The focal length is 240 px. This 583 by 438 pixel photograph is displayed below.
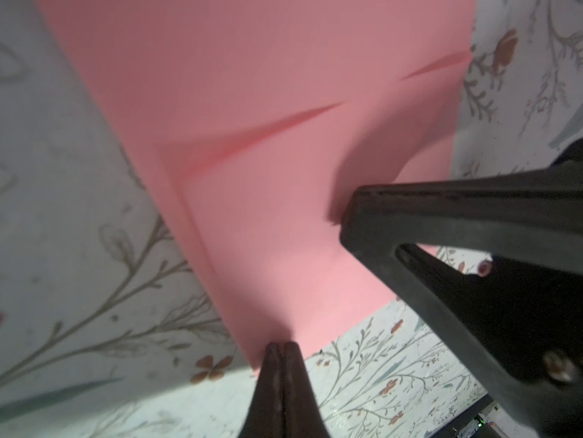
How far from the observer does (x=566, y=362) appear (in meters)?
0.064

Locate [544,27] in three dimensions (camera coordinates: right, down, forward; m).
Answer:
(0.089, -0.063, 0.088)

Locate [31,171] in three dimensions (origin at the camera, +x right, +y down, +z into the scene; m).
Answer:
(-0.046, -0.008, 0.042)

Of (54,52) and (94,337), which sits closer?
(54,52)

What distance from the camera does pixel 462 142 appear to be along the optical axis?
0.311 feet

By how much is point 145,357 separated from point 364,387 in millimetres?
138

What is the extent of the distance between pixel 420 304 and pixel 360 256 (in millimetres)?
23

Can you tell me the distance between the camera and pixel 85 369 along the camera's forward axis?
0.207 feet

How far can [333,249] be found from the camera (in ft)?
0.283

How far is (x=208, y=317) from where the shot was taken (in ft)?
0.245

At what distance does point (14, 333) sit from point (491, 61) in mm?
150

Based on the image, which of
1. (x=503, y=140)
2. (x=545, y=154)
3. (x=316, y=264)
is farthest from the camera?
(x=545, y=154)

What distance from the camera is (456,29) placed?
0.071m

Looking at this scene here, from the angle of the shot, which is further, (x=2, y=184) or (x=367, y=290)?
(x=367, y=290)

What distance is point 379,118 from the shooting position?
0.235ft

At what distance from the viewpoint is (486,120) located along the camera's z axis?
9.6 centimetres

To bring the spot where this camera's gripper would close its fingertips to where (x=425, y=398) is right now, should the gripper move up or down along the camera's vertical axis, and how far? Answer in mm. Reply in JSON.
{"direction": "down", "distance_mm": 109}

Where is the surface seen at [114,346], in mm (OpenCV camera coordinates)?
(-47, 32, 64)

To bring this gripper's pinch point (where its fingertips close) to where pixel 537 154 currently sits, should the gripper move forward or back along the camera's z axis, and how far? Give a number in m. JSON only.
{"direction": "forward", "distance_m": 0.034}

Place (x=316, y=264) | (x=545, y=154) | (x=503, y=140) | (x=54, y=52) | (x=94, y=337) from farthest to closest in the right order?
(x=545, y=154)
(x=503, y=140)
(x=316, y=264)
(x=94, y=337)
(x=54, y=52)

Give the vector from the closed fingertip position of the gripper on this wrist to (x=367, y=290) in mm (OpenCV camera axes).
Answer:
(37, -21, 14)

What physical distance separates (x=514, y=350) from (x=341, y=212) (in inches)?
2.45

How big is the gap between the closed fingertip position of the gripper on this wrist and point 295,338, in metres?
0.008

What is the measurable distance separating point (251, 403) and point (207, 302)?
0.092 feet

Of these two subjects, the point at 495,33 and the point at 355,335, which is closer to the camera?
the point at 495,33

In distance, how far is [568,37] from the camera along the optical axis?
0.318 feet
